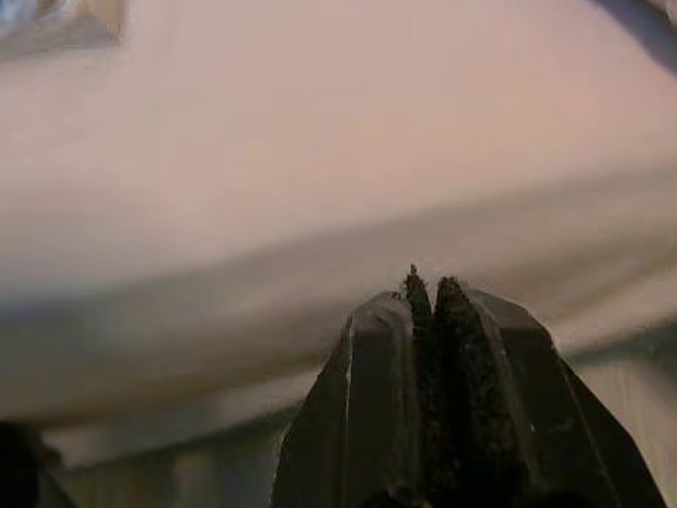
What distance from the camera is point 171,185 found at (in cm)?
27.3

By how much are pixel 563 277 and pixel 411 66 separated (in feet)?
0.424

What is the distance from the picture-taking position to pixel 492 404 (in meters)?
0.067

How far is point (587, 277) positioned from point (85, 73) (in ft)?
0.898

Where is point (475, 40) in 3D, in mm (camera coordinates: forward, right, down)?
(271, 64, -99)

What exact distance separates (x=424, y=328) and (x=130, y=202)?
0.723ft

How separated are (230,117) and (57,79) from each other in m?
0.095

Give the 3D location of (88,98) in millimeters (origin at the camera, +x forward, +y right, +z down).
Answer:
(295, -122, -76)

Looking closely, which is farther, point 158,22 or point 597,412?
point 158,22

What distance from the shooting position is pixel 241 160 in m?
0.272

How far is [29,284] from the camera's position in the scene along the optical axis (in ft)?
0.892

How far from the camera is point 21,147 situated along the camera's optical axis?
0.291 m

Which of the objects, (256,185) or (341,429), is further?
(256,185)

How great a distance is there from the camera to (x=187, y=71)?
0.292 metres

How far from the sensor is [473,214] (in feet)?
0.846

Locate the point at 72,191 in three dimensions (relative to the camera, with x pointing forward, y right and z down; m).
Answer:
(0.279, -0.123, -0.029)

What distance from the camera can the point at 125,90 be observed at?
293 millimetres

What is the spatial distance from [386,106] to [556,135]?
7.6cm

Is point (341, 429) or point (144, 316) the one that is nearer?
point (341, 429)

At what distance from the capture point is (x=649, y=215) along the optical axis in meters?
0.261
